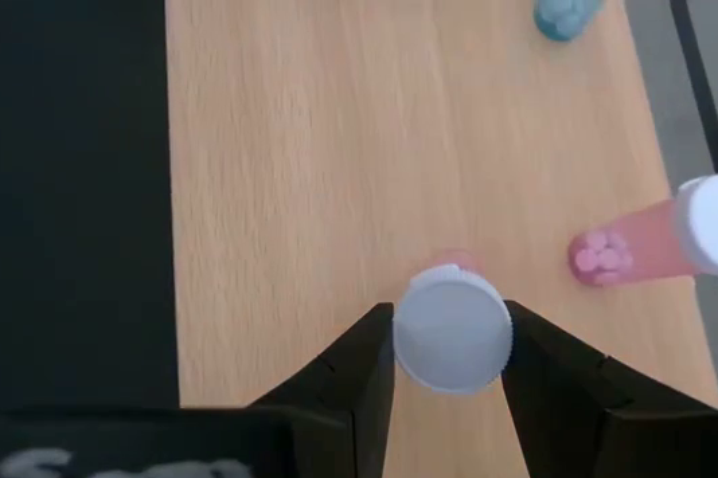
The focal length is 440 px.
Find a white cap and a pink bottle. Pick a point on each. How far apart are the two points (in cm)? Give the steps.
White cap: at (451, 317), depth ≈ 9.3 cm
Pink bottle: at (705, 232), depth ≈ 10.9 cm
Difference in the image plane ≈ 6.9 cm
Depth difference = 10.9 − 9.3 = 1.6 cm
Distance = √(difference in the image plane² + depth difference²) = √(6.9² + 1.6²) = 7.1 cm
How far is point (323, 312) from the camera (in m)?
0.149
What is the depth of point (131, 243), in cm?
14.4
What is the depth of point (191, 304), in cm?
14.3
